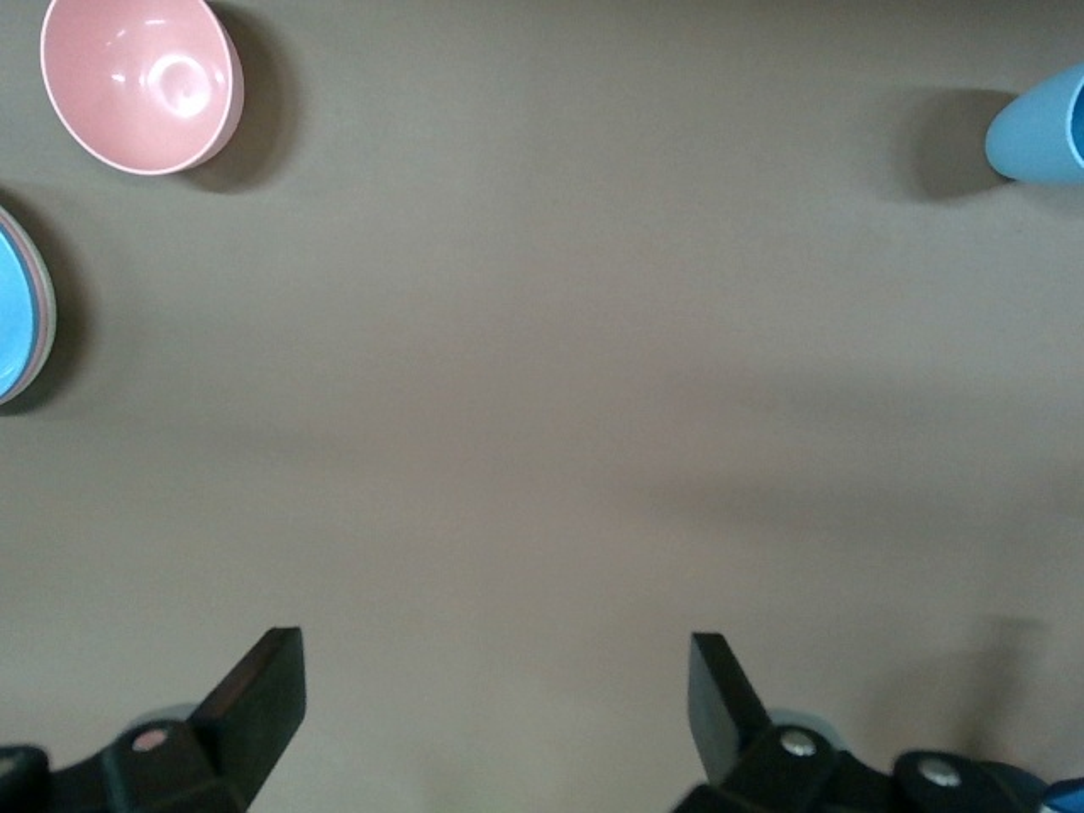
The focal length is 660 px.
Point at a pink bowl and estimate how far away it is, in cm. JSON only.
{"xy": [144, 83], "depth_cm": 48.5}
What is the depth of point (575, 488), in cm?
55.4
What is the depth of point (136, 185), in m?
0.52
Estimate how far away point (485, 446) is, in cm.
54.9
